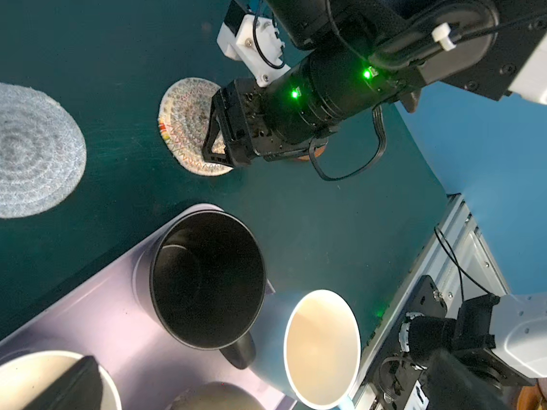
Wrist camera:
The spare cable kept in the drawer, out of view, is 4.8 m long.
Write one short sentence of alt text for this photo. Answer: A robot arm reaches over a green table with round coasters and a tray of mugs.
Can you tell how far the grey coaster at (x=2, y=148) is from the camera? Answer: 25.6 centimetres.
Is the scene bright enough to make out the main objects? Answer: Yes, the lighting is good enough to see the main objects clearly.
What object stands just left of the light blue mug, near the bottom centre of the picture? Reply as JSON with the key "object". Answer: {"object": "black mug"}
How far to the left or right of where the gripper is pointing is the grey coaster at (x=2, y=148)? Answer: 20.3 centimetres to the left.
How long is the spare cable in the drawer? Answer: The spare cable is 4.8 m long.
